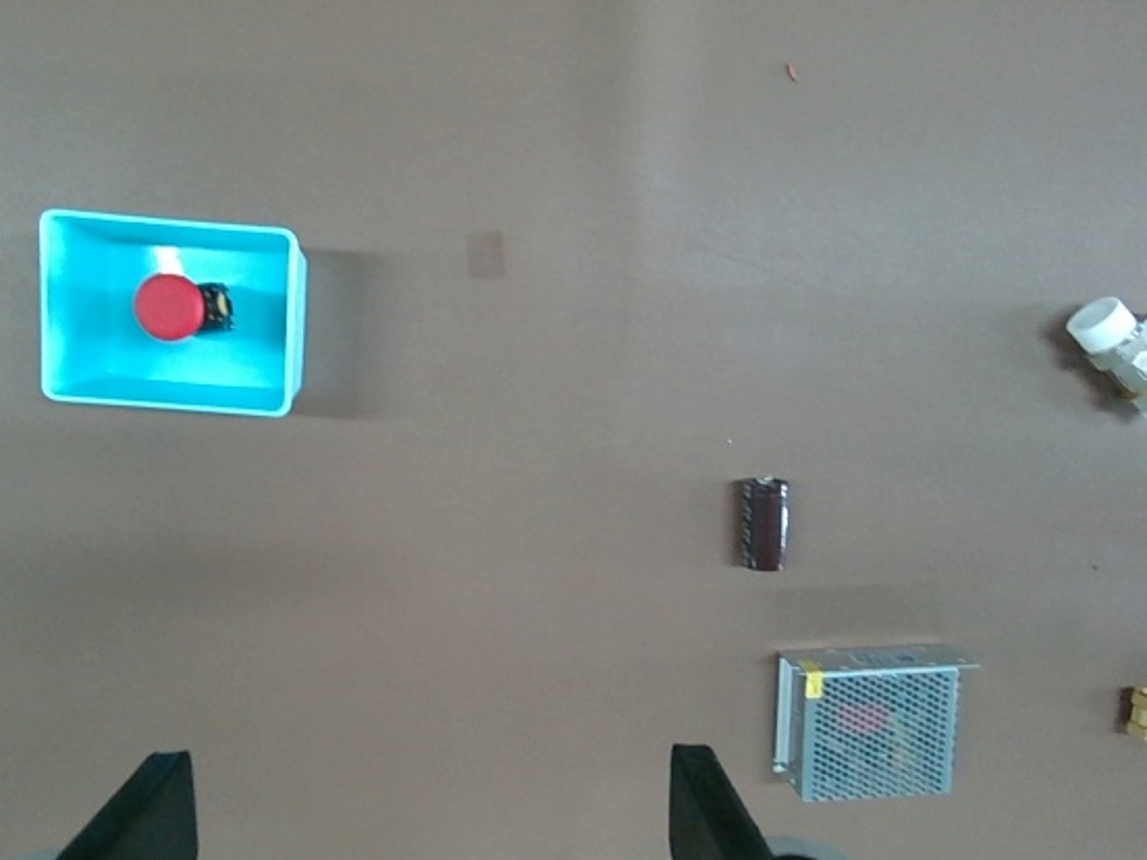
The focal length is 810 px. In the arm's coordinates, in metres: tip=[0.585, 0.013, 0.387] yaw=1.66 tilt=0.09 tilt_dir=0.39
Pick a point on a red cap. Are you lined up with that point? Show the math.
Red cap: pixel (171, 304)
Spot straight below the gripper: (457, 452)
Gap right in the picture ≈ -0.159 m
Gap up in the picture ≈ 0.104 m
Picture right, in the arm's axes = (cos(yaw), sin(yaw)) = (cos(1.66), sin(1.66)) = (-0.089, 0.996)
Picture up, in the arm's axes = (-sin(yaw), cos(yaw)) = (-0.996, -0.089)
Move = gap right · picture right + gap up · picture up = -0.159 · (-0.089, 0.996) + 0.104 · (-0.996, -0.089) = (-0.089, -0.168) m
Goal = tip + move = (0.585, 0.013) + (-0.089, -0.168) = (0.496, -0.155) m
Distance to move = √((-0.089)² + (-0.168)²) = 0.190 m
Lined up (within 0.02 m)? 0.190 ≥ 0.02, so no
